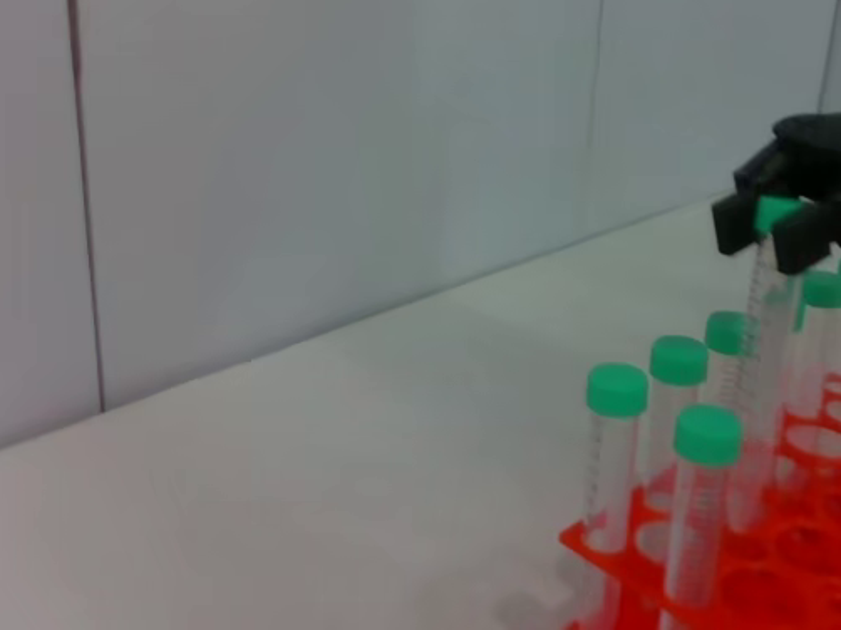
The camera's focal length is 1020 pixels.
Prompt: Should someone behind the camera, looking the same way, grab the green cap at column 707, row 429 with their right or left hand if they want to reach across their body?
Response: Left

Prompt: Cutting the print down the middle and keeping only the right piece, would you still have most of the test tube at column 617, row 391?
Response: Yes

